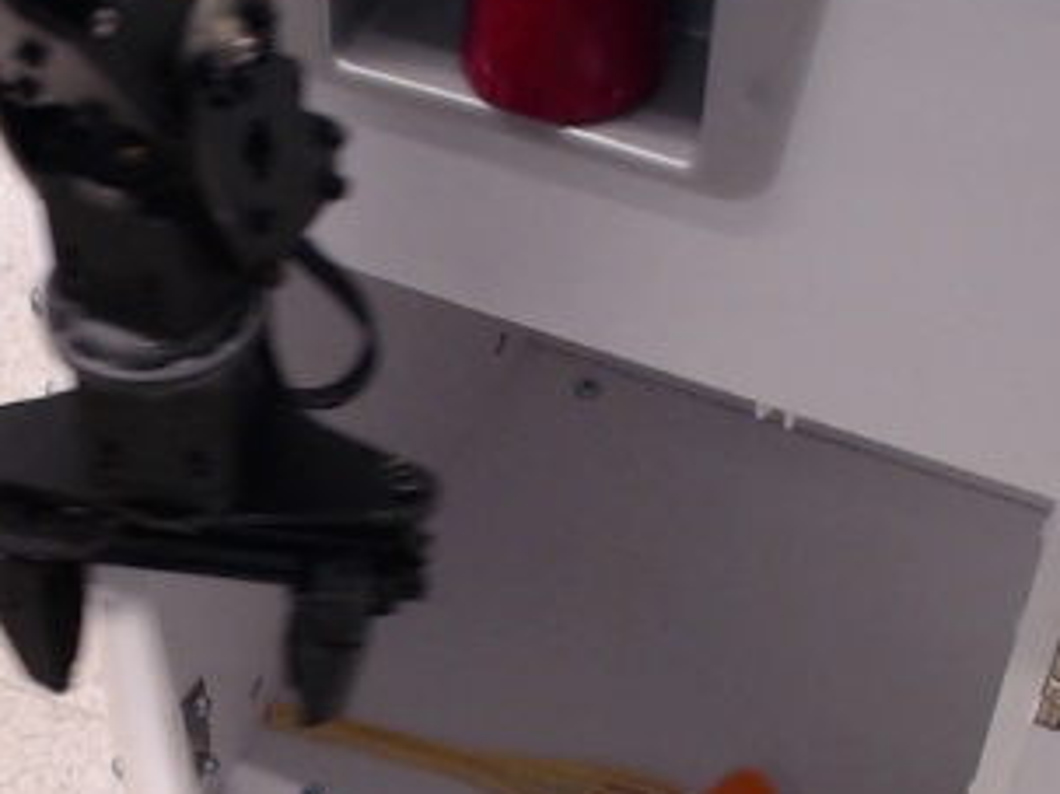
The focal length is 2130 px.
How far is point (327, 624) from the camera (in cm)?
42.6
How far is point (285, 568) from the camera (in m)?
0.429
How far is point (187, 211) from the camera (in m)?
0.349
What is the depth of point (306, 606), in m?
0.422
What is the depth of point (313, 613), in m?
0.424
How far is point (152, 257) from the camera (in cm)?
35.7
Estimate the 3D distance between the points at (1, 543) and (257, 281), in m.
0.092
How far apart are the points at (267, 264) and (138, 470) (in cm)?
5.6
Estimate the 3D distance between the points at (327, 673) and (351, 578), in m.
0.030
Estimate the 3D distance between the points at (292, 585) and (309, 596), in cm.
0.7
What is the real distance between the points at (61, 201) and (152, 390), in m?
0.037
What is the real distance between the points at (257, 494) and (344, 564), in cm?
2.3
